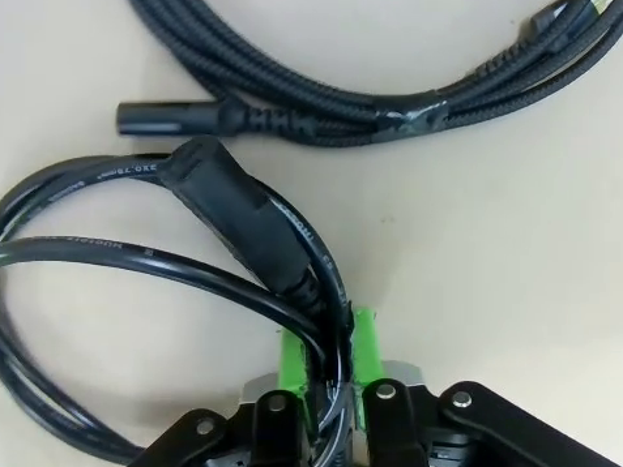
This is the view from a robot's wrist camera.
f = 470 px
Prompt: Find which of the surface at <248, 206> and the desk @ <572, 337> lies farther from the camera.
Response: The desk @ <572, 337>

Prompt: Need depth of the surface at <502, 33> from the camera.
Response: Approx. 0.128 metres

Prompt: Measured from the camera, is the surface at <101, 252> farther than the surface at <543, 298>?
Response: No

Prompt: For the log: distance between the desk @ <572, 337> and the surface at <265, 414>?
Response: Approx. 0.141 metres

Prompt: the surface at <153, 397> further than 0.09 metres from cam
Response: Yes

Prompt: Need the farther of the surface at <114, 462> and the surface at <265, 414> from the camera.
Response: The surface at <114, 462>

